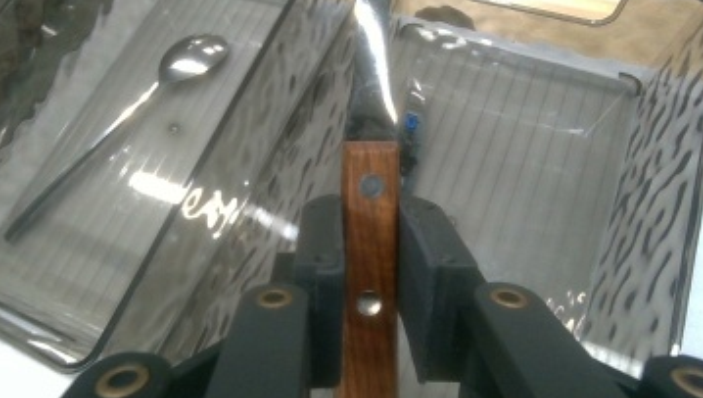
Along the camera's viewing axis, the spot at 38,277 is 23.4 cm out.
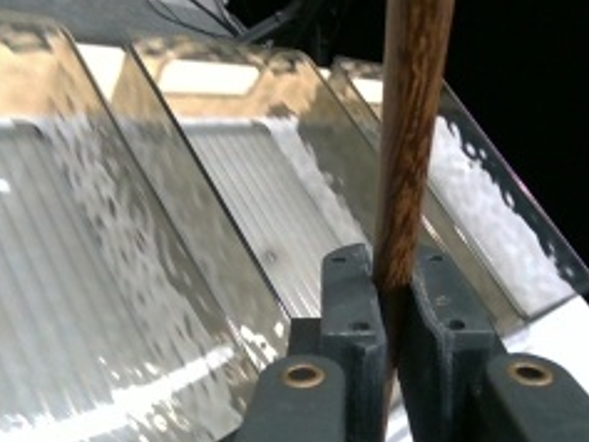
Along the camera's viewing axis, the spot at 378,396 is 7.6 cm out.
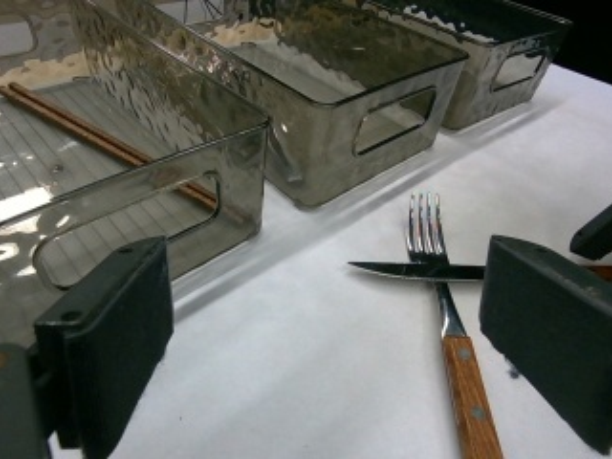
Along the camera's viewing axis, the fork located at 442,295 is 22.5 cm out.
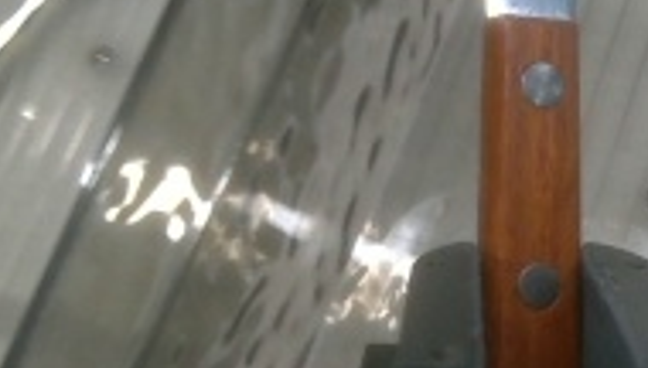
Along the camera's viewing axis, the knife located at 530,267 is 8.2 cm out.
